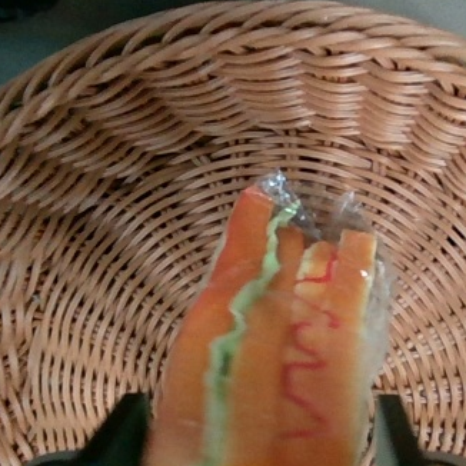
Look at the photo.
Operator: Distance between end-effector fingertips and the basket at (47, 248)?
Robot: 0.117m
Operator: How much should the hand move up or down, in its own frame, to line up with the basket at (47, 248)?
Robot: up 0.040m
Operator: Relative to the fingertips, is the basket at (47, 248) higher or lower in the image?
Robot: higher
